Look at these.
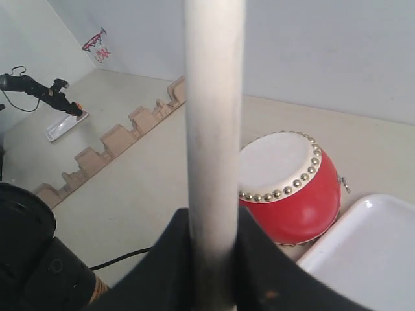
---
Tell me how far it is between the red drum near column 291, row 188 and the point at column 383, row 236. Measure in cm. My estimate is 12.3 cm.
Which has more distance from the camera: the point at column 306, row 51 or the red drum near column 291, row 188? The point at column 306, row 51 is the more distant one.
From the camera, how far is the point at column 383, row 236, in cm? Around 36.9 cm.
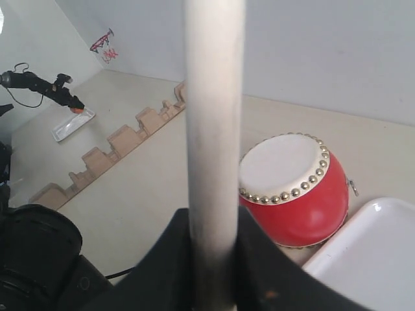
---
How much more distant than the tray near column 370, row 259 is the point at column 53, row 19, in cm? Close to 126.3 cm.
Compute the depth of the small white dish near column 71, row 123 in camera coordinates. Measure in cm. That's 134.1 cm.
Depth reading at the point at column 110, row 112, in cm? It's roughly 121.4 cm from the lens.
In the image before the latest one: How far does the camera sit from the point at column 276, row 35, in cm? 57.1 cm from the camera.
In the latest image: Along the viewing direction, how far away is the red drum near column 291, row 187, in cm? The red drum near column 291, row 187 sits about 35.5 cm away.
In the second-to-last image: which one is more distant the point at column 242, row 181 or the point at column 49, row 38 The point at column 49, row 38 is further away.
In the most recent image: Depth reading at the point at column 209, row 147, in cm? The point at column 209, row 147 sits about 7.5 cm away.
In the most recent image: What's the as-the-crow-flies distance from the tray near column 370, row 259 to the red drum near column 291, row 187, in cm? approx 12.0 cm
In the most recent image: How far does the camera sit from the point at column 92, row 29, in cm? The camera is 148.7 cm from the point at column 92, row 29.
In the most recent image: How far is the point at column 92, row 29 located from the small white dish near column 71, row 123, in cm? That's roughly 46.8 cm.
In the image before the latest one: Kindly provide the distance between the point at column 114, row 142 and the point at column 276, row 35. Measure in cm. They're about 51.2 cm apart.
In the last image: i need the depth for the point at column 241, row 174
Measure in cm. The camera is 40.4 cm from the point at column 241, row 174.
